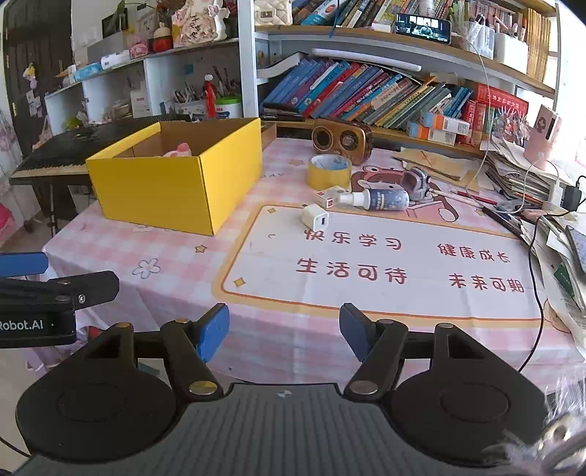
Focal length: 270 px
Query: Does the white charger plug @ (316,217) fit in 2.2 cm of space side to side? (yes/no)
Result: no
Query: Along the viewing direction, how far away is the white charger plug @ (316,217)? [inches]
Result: approx. 14.4 in
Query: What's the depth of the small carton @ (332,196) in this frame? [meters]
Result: approx. 0.432 m
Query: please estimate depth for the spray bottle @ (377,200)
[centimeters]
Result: approx. 40.7 cm
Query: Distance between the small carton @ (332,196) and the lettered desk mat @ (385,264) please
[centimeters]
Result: approx. 15.4 cm
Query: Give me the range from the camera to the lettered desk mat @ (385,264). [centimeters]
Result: approx. 32.8 cm
